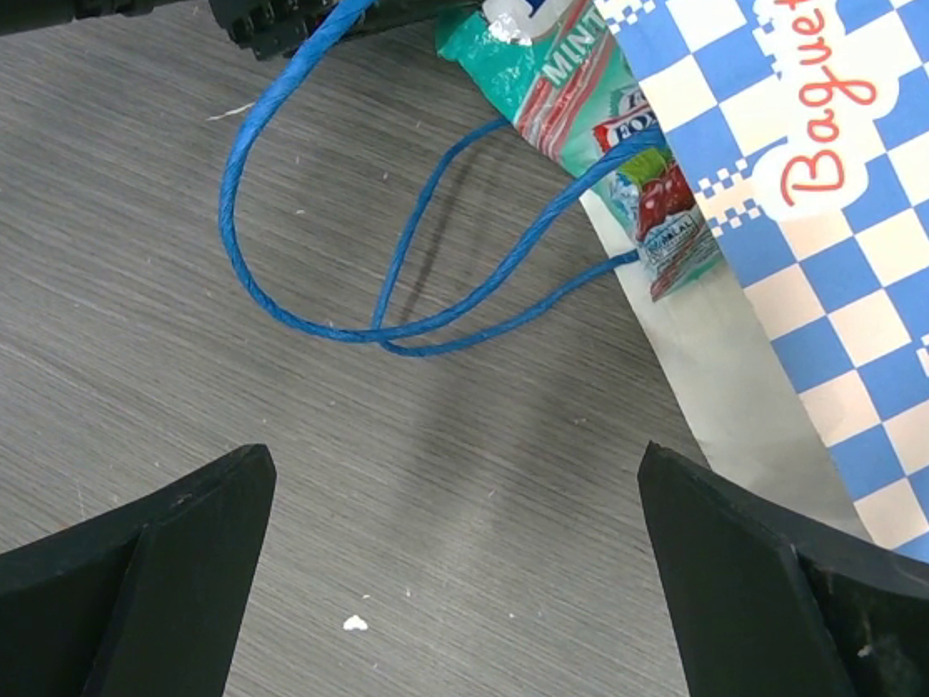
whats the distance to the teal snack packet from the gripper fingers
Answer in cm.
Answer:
17.5 centimeters.
